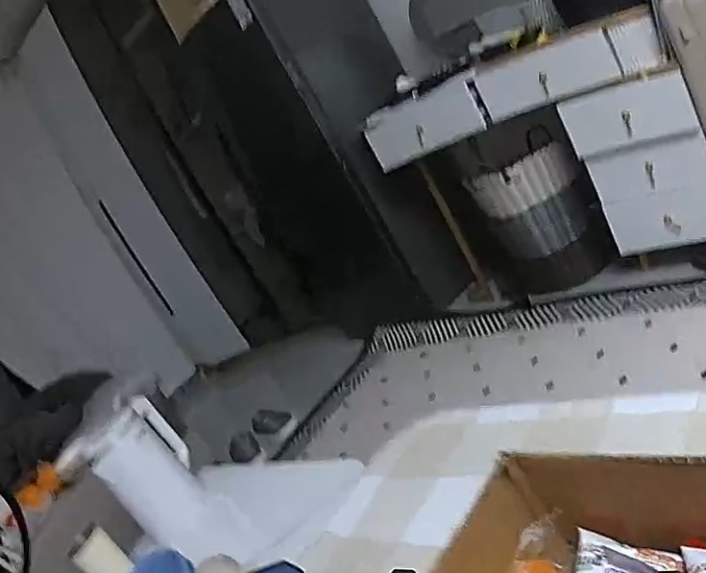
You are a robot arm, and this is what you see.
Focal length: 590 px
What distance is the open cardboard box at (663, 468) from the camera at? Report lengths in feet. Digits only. 0.8
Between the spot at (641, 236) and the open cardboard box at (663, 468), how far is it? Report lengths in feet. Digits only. 5.2
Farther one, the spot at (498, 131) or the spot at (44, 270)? spot at (44, 270)
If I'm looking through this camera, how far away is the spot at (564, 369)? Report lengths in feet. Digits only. 4.9
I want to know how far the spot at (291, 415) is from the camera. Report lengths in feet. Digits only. 7.1
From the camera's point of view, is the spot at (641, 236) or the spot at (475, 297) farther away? spot at (475, 297)
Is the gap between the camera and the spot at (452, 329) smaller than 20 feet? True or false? true
